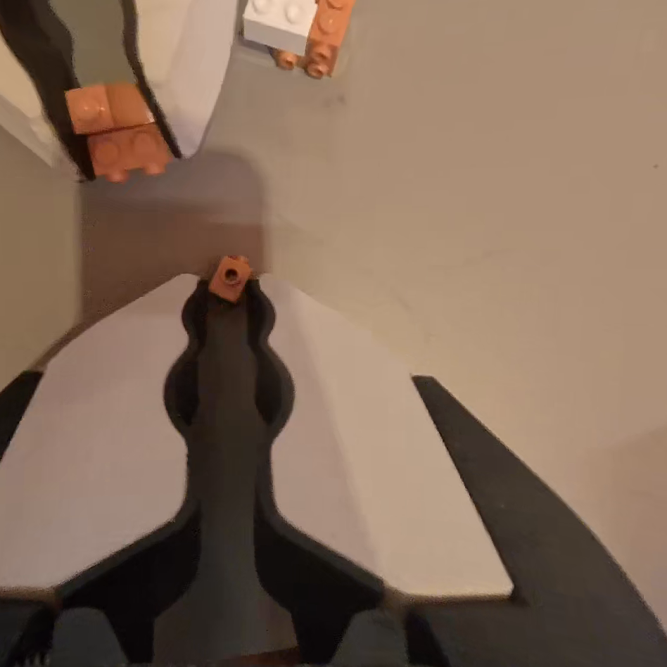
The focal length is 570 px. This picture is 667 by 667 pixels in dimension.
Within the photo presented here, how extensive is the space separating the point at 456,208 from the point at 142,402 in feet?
0.332

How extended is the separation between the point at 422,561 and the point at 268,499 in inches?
0.77

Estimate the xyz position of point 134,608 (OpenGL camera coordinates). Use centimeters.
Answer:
(-2.5, -3.5, -6.8)

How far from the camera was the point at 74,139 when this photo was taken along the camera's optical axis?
10.4 centimetres

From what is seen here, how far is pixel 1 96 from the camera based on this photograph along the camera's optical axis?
91mm

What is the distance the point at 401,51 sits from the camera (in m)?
0.152

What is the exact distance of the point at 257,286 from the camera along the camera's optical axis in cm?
12.1

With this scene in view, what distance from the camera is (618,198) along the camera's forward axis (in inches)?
6.30

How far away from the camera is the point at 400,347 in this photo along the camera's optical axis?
0.152m

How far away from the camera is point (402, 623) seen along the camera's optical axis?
6.5 cm

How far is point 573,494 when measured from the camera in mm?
158

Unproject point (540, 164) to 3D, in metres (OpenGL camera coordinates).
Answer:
(0.051, 0.043, -0.157)

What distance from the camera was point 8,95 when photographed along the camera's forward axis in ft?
0.299

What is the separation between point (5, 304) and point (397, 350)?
10.4 centimetres

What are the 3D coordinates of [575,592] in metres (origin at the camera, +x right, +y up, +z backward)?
(0.026, -0.029, -0.071)
